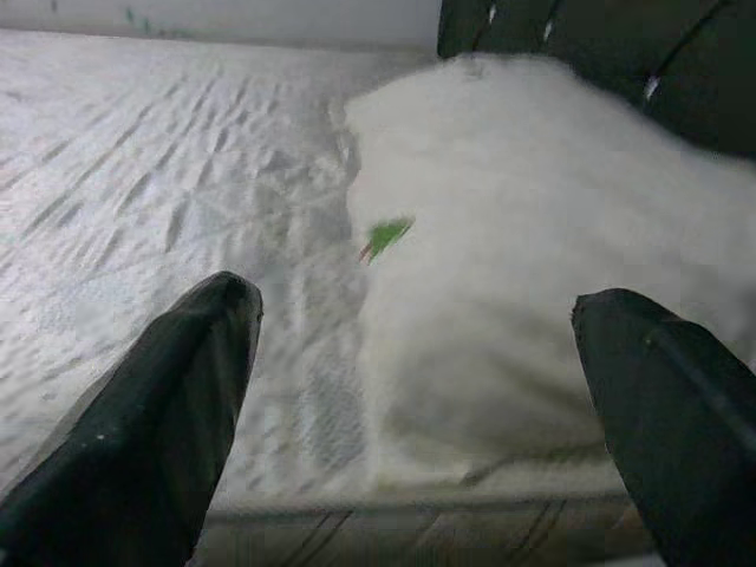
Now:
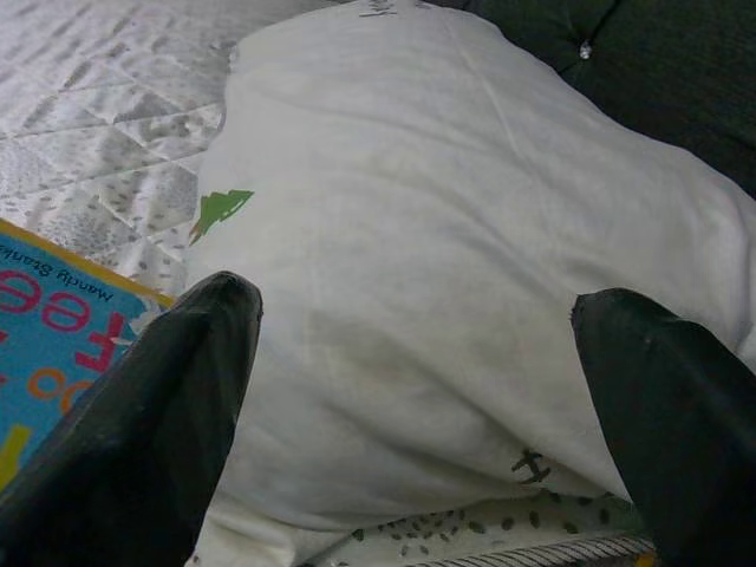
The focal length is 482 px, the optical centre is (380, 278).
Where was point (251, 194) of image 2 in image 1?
[411, 223]
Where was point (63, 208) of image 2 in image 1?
[241, 244]
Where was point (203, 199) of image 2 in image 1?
[368, 230]
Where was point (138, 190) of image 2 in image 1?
[288, 228]
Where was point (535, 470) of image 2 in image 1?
hidden
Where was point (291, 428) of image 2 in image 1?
[462, 378]
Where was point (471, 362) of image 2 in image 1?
hidden
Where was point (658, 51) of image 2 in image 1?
[715, 87]
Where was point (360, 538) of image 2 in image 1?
[512, 461]
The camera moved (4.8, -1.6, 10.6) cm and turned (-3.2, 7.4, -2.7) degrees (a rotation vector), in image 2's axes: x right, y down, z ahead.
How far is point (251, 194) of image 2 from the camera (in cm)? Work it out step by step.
Same point in image 1: (411, 223)
Lens distortion: small
Corrected for the turn = (411, 223) rotated by (3.2, -7.4, 2.7) degrees = (352, 196)
Disparity in x = 352 - 251 = 101 px
Pixels from centre = 352 - 380 = -28 px
Depth = (focal length * move right - pixels from centre * move ahead) / disparity = (482 * 4.8 - (-28) * 10.6) / 101 = (2313.6 - (-296.8)) / 101 = 2610.4 / 101 = 25.8 cm
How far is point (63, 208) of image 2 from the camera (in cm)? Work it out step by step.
Same point in image 1: (241, 244)
Lens distortion: small
Corrected for the turn = (241, 244) rotated by (3.2, -7.4, 2.7) degrees = (172, 206)
Disparity in x = 172 - 63 = 109 px
Pixels from centre = 172 - 380 = -208 px
Depth = (focal length * move right - pixels from centre * move ahead) / disparity = (482 * 4.8 - (-208) * 10.6) / 109 = (2313.6 - (-2204.8)) / 109 = 4518.4 / 109 = 41.5 cm
